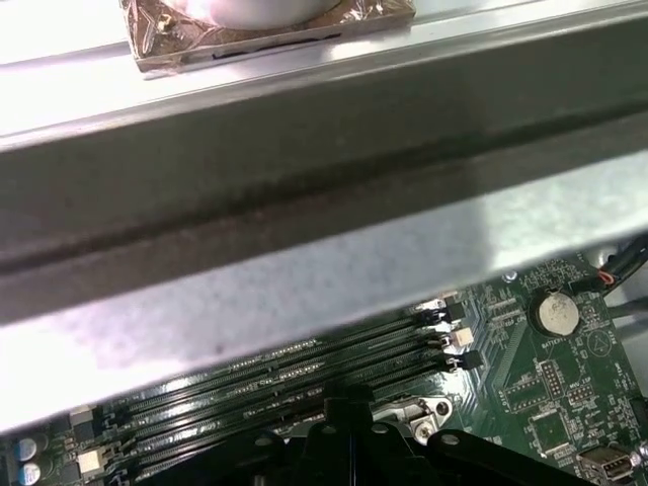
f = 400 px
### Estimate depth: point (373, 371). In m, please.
Around 0.175 meters.

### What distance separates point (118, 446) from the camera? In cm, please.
Around 15.1 centimeters.

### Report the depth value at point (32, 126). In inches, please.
Around 8.0 inches.

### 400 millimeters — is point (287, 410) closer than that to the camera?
Yes.

